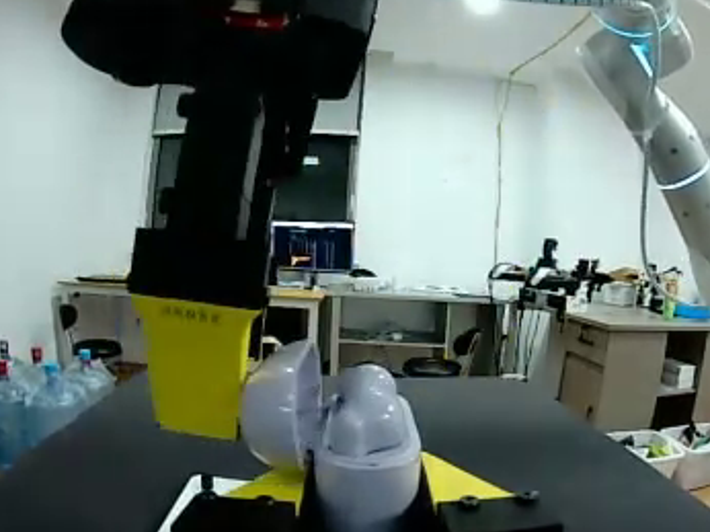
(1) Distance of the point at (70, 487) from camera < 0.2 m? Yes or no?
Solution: No
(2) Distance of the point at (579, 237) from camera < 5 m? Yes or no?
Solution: Yes
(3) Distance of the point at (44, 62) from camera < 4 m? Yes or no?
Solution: Yes
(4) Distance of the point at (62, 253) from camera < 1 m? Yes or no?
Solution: No
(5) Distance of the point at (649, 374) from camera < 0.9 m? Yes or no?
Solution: No
